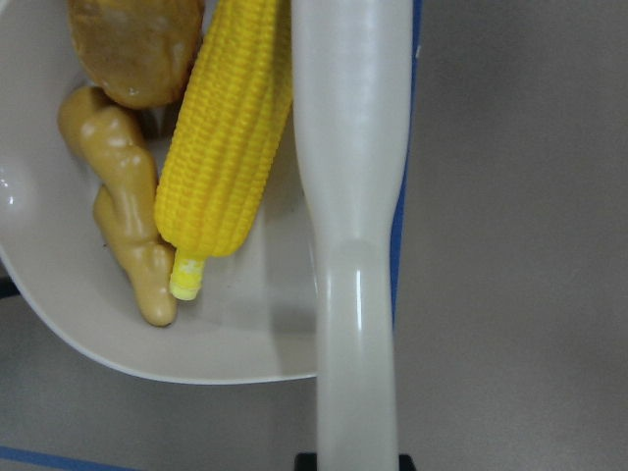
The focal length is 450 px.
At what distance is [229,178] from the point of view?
209 millimetres

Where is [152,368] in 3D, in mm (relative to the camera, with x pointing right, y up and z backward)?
(-86, -71, -240)

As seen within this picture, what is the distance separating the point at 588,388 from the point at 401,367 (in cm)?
10.0

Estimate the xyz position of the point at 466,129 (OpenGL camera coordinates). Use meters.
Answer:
(0.078, 0.054, -0.233)

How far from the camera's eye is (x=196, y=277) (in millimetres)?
238

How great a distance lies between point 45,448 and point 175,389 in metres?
0.12

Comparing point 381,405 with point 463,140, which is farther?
point 463,140

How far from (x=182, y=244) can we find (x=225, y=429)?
0.454ft

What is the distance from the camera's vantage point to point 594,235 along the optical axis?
23.1 cm

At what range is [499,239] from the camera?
0.24 metres

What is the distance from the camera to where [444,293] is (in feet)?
0.82

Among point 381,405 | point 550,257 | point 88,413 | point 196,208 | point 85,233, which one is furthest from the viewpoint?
point 88,413

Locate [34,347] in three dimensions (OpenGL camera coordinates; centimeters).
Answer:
(-19.1, -7.8, -30.8)

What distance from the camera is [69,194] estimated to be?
0.812 feet

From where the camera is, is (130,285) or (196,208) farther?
(130,285)

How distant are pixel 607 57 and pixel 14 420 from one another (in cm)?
43.1

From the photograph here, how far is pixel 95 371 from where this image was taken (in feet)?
0.99

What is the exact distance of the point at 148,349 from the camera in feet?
0.82

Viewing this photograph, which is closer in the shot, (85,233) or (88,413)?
(85,233)

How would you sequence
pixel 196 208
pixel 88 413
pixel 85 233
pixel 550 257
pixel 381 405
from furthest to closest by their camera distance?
pixel 88 413 → pixel 85 233 → pixel 550 257 → pixel 196 208 → pixel 381 405

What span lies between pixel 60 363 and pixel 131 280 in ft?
0.38

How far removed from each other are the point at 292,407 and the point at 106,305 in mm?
126

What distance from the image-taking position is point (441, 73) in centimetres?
23.0
